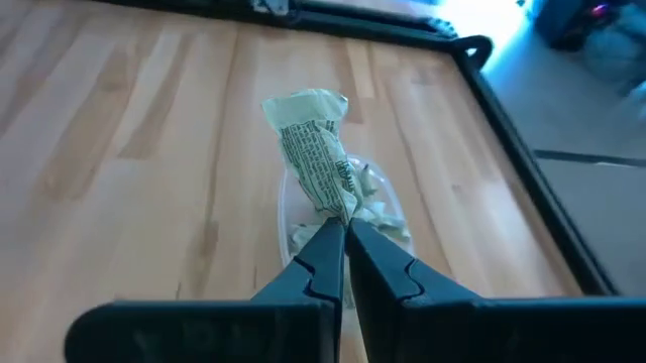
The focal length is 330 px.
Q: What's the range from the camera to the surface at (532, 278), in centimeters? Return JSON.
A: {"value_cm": 30.7}
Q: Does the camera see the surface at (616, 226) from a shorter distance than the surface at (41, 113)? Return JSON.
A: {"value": false}
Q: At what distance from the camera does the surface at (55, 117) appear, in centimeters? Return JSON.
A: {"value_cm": 31.8}
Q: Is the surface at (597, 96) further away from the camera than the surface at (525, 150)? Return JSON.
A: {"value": true}
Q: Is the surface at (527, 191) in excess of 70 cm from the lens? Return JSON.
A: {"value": false}
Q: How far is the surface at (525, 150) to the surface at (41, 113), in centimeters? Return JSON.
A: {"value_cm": 53.3}
